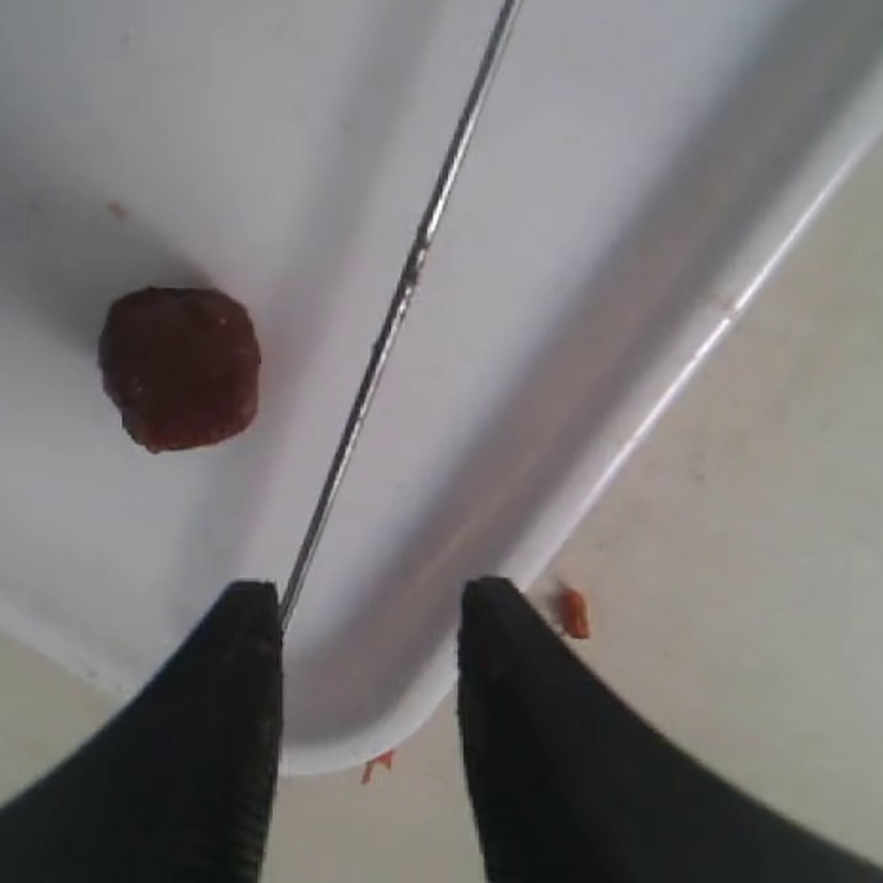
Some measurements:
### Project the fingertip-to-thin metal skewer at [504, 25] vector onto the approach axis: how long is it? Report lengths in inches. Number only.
2

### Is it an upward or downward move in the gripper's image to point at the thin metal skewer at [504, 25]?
up

